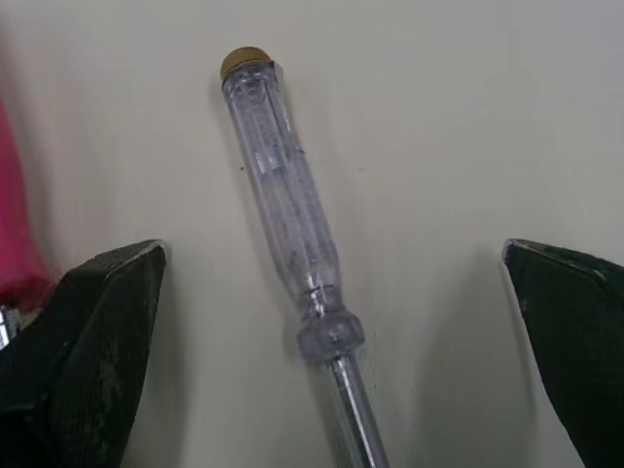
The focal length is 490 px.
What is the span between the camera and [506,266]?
0.108 meters

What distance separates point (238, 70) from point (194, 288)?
0.047 m

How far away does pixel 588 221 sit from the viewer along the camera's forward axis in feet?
0.373

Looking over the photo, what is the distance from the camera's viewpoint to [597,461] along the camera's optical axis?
0.074 meters

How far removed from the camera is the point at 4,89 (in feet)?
0.364

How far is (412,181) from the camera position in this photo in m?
0.114

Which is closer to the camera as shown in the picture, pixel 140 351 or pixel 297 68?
pixel 140 351

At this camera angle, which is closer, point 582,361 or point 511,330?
point 582,361

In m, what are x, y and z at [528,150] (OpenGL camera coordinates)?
(0.053, 0.020, -0.120)

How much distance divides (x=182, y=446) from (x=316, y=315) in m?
0.035

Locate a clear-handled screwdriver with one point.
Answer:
(283, 195)

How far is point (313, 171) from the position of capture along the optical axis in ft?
0.366

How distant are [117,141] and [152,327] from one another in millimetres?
45

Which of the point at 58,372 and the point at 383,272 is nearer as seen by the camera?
the point at 58,372

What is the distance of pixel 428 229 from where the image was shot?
0.110 metres

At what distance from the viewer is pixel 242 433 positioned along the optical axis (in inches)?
3.65

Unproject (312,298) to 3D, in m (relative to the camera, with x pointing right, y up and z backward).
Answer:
(0.000, -0.013, -0.099)
